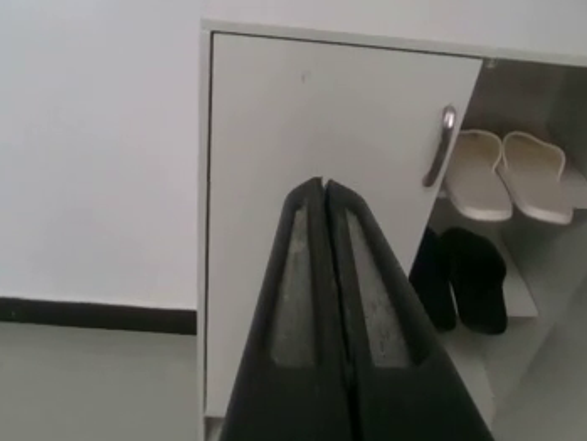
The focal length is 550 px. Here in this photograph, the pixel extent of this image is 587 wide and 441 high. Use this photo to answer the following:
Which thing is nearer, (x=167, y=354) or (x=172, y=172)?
(x=172, y=172)

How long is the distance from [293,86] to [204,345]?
384 millimetres

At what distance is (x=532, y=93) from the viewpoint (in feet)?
2.685

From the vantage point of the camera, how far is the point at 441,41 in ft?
1.566

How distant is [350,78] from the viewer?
49.4 cm

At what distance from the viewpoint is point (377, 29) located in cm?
48.1

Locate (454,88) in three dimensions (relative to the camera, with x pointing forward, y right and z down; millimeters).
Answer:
(508, 147, -121)

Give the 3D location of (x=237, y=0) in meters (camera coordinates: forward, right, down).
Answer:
(0.499, -0.051, -0.199)

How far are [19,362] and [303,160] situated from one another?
0.785 metres

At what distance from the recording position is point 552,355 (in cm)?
77.8

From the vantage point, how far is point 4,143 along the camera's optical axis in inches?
33.01

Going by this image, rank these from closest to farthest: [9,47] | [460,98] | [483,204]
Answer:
[460,98] < [483,204] < [9,47]

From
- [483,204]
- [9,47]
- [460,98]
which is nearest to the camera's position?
[460,98]

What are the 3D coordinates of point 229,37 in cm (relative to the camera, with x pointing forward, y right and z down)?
(46.1, -5.4, -15.3)

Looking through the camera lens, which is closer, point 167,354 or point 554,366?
point 554,366

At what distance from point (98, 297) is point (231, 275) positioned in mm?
518

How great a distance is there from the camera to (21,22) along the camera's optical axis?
0.725 metres

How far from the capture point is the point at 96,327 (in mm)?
1094

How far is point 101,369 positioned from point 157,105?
53.4 centimetres

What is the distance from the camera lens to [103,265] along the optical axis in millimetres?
1002

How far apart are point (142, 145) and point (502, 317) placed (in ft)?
1.937

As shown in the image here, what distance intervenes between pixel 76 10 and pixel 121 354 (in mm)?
641

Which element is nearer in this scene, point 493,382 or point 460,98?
point 460,98
